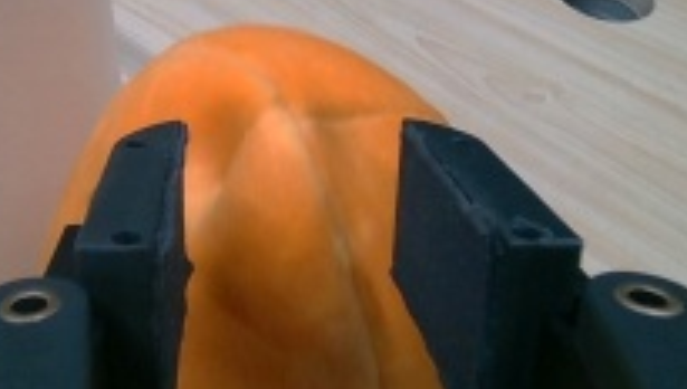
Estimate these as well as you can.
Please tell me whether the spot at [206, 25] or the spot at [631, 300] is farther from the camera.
The spot at [206, 25] is deeper.
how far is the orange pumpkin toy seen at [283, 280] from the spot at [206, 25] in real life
Straight line: 273 millimetres.
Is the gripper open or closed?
Open, with a wide gap
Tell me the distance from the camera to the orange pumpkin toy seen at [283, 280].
About 104 millimetres from the camera.
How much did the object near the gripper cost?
I can't tell its price from the photo.
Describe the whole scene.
Two dark gripper jaws reach in from the bottom left and right, with a large, rounded orange object behind and between them. The object has creases or seams running across its surface. Behind it is a pale wood-grain surface with part of a round hole at the top right, and a plain pinkish-beige area on the left.
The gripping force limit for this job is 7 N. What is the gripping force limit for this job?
7 N
